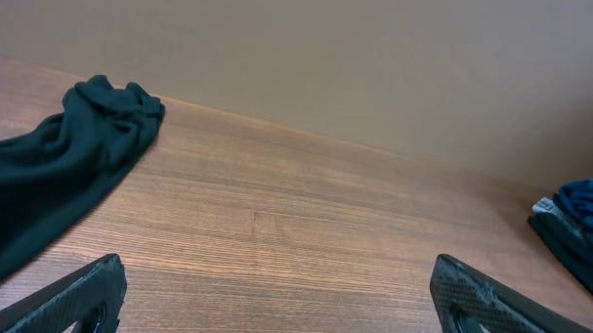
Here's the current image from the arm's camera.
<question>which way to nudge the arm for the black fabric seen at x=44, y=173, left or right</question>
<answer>Left.</answer>
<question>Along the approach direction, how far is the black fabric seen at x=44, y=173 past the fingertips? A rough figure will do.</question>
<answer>175 mm.</answer>
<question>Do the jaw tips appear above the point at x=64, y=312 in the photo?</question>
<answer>Yes.</answer>
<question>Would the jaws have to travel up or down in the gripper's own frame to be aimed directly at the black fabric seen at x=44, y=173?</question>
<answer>Down.</answer>
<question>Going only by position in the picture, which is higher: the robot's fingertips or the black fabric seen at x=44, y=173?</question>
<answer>The black fabric seen at x=44, y=173.</answer>
